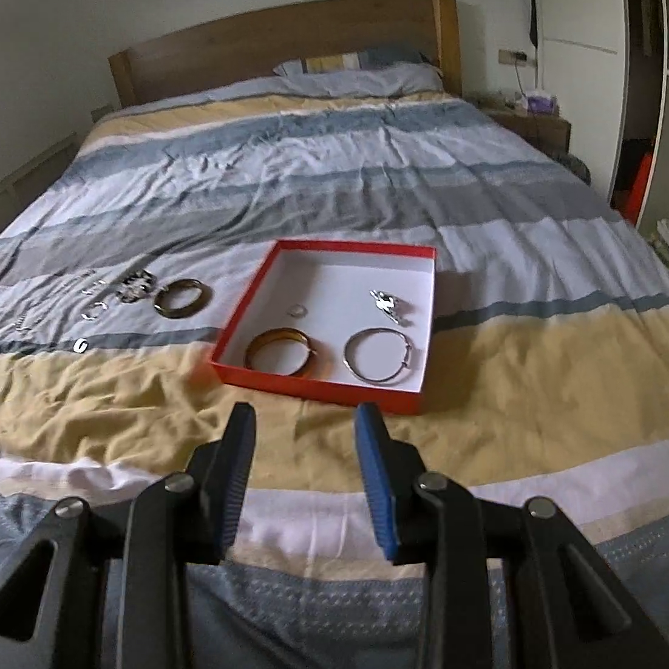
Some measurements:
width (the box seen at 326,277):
21.4 centimeters
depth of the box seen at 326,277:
46.9 centimeters
